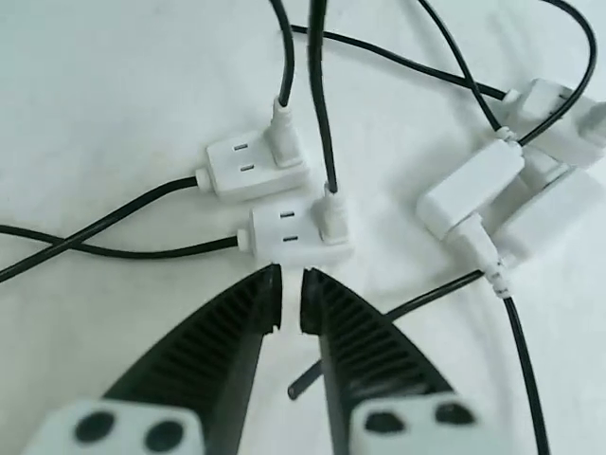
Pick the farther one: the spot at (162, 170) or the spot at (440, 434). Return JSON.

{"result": "spot at (162, 170)"}

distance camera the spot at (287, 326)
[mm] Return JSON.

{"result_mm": 210}

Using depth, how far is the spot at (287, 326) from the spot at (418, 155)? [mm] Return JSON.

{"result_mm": 114}

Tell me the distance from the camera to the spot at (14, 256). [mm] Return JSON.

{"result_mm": 223}

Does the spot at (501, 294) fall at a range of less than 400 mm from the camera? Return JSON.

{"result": true}

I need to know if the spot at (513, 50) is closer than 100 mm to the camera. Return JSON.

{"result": false}

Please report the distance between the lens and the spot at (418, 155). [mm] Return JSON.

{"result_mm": 233}

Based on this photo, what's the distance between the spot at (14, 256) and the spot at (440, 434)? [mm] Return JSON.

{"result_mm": 228}

